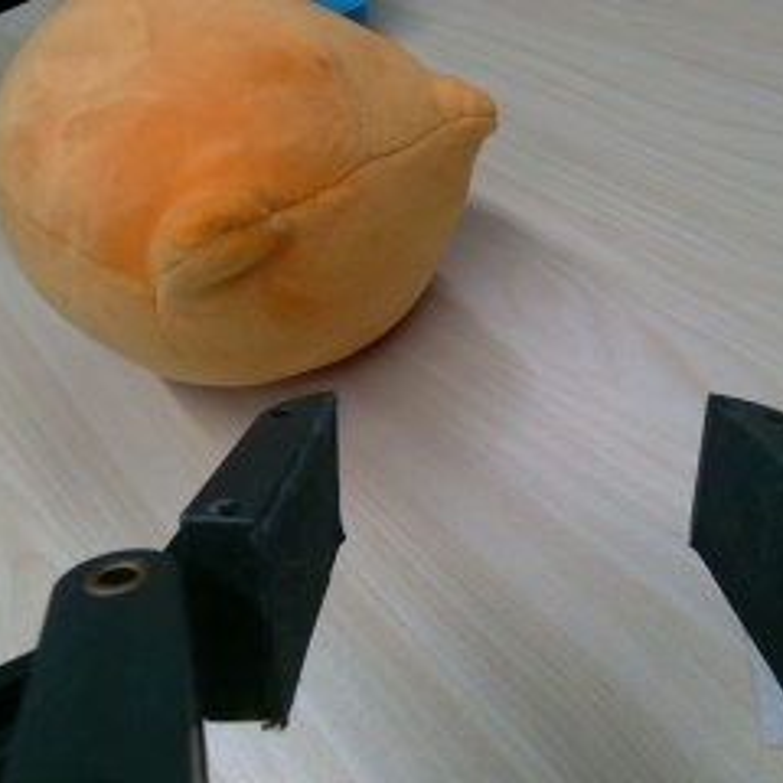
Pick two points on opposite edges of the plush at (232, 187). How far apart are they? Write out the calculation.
Physical span ≈ 12.2 cm
Edges: (3, 79), (428, 279)
Span in pixels = √((428 - 3)² + (279 - 79)²) = 470 px
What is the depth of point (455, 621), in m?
0.176
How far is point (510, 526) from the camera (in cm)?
19.0
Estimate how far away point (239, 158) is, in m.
0.158
